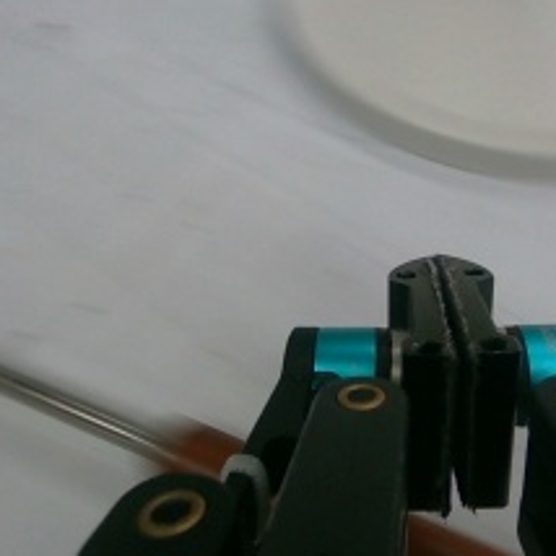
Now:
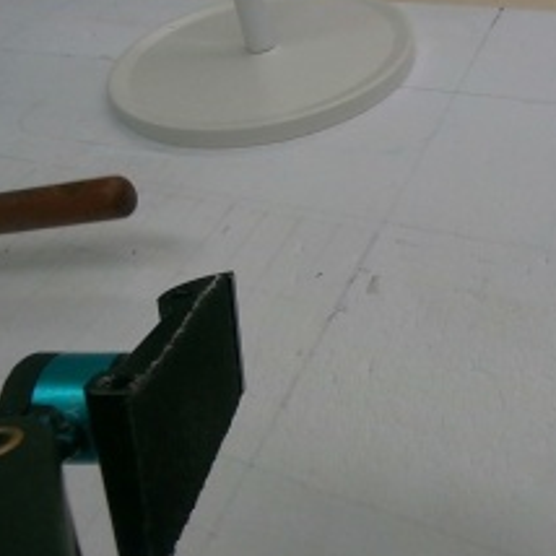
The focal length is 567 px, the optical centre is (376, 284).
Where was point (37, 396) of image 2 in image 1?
on the gripper
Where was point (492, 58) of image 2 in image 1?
out of view
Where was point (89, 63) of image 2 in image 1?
out of view
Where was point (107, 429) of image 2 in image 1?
on the gripper
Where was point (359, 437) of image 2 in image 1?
out of view
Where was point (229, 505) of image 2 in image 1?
out of view
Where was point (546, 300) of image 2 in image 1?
out of view
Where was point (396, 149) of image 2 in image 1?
out of view
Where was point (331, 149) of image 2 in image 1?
out of view
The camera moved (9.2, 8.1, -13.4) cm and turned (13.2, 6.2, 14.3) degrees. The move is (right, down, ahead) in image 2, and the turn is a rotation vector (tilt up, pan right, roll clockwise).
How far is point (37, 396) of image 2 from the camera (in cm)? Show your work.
In image 1: it moves with the camera, so can't triangulate
Depth by eye ≈ 7.3 cm
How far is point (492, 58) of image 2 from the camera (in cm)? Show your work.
In image 1: out of view, so can't triangulate
Depth by eye ≈ 36.9 cm
